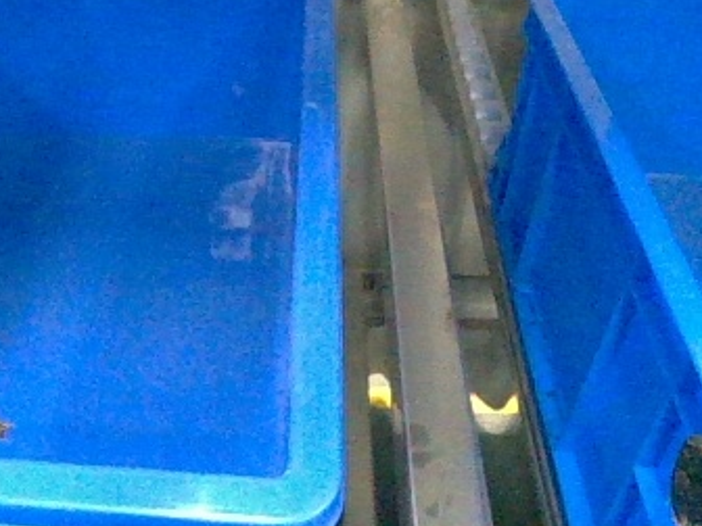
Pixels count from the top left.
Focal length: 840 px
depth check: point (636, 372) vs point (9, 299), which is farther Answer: point (9, 299)
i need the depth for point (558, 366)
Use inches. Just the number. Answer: 19.3
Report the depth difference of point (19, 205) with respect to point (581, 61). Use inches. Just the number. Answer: 4.9
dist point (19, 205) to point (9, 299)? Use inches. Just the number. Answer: 4.3
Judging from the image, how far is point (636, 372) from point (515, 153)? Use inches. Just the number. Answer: 9.5
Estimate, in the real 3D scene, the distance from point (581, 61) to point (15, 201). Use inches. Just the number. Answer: 16.6
